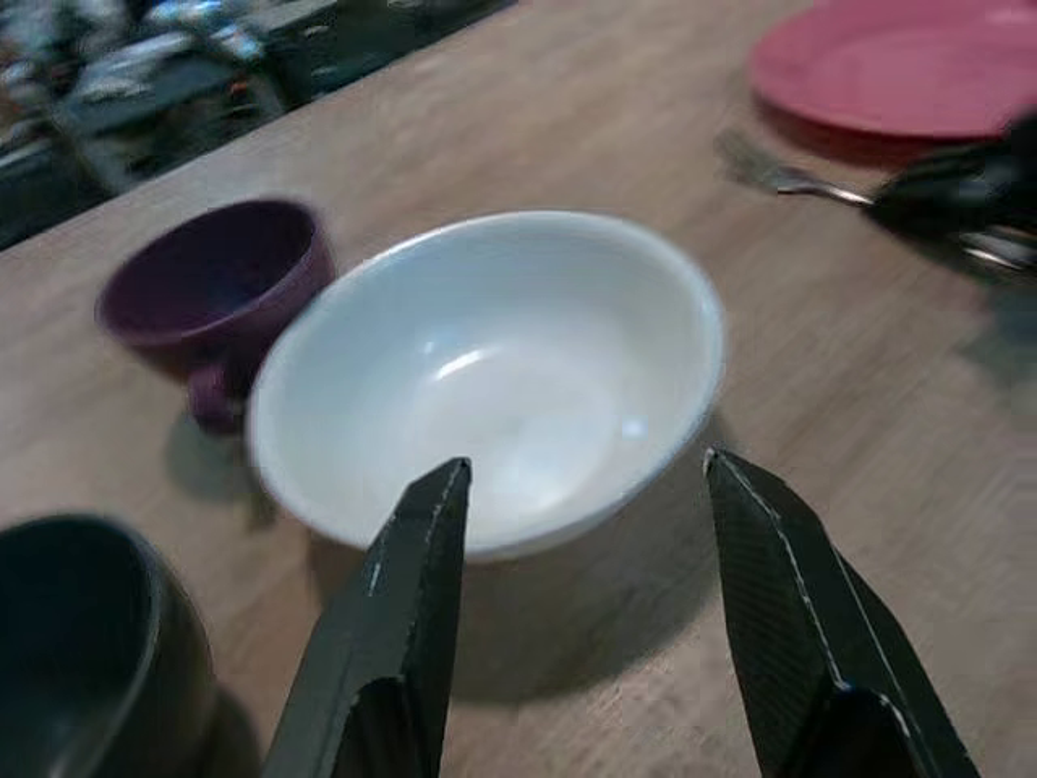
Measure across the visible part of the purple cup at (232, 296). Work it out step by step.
Real size: about 8.9 cm
Edge pixels: (158, 369), (313, 217)
Apparent size = sqrt((313 - 158)^2 + (369 - 217)^2) = 217 px
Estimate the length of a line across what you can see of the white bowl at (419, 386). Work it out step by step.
Real size: about 15.3 cm
Edge pixels: (255, 386), (716, 386)
Apparent size = 716 - 255 = 461 px
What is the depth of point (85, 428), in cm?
31.4
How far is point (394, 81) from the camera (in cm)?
56.3
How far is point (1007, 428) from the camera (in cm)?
21.4
